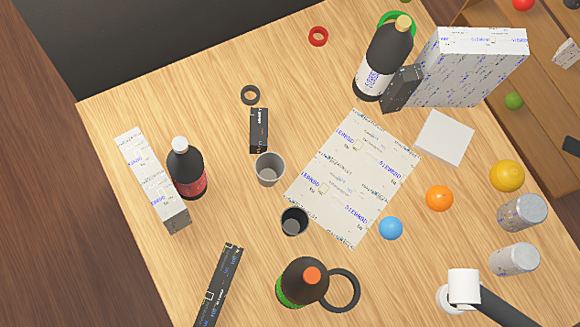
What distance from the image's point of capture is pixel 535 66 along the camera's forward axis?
2360mm

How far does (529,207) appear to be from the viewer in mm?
1275

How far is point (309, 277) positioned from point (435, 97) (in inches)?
24.95

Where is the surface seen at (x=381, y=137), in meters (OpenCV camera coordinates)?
(0.229, -0.064, 1.410)

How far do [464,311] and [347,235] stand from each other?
1.018 ft

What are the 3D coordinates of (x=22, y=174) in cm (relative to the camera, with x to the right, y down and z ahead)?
(-107.5, 4.4, 223.2)

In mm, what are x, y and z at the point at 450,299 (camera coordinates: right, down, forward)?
(287, 242, 1008)

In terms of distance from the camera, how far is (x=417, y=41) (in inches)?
59.09

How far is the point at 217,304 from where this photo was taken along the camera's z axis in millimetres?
1218

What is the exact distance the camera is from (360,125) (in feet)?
4.641

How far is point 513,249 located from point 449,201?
17.4 cm

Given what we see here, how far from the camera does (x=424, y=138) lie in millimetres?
1395

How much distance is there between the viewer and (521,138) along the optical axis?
97.77 inches

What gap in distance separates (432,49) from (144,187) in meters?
0.678

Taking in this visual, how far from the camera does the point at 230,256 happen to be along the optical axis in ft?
4.106

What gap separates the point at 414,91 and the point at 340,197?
308mm

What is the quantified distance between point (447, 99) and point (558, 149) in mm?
1095

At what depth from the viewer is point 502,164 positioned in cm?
135.0
